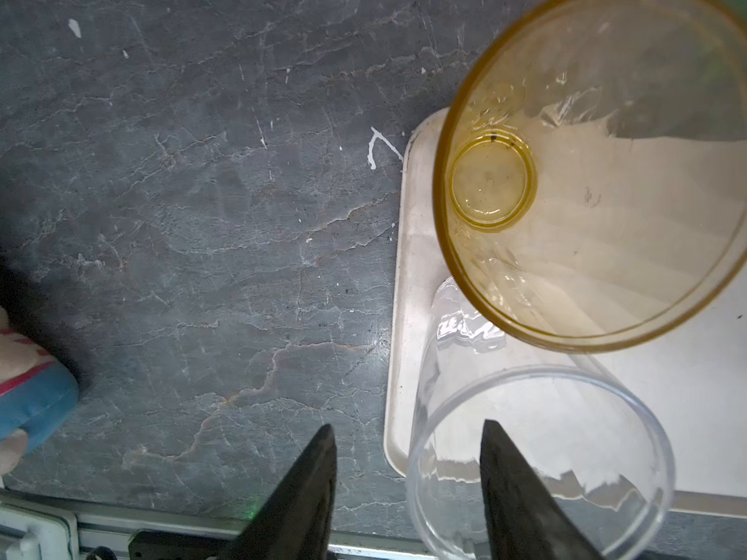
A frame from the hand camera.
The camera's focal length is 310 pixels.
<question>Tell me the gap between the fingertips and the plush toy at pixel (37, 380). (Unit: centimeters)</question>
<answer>30.1 cm</answer>
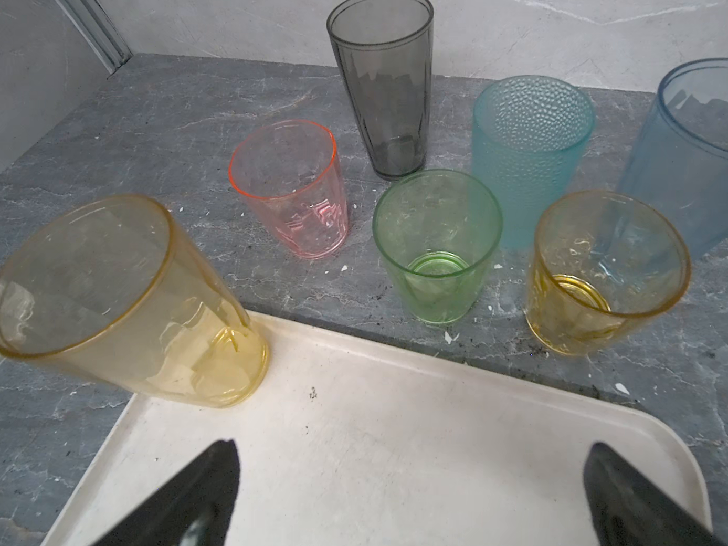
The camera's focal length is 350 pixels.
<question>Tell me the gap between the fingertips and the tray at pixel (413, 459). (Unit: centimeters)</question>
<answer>15.8 cm</answer>
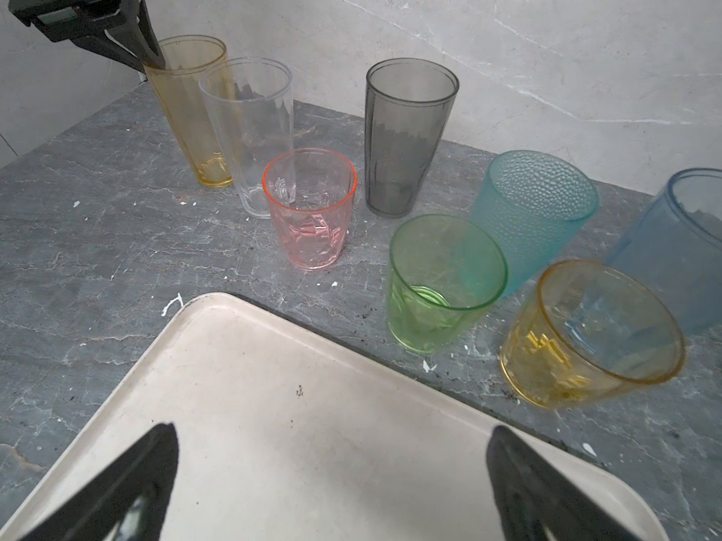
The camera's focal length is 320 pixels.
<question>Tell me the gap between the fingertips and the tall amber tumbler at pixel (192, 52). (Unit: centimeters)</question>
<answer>39.3 cm</answer>
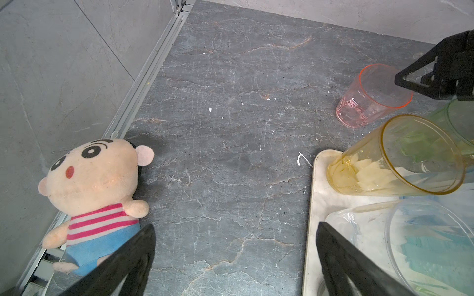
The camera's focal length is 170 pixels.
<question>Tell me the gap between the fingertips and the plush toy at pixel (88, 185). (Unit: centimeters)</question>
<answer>22.4 cm</answer>
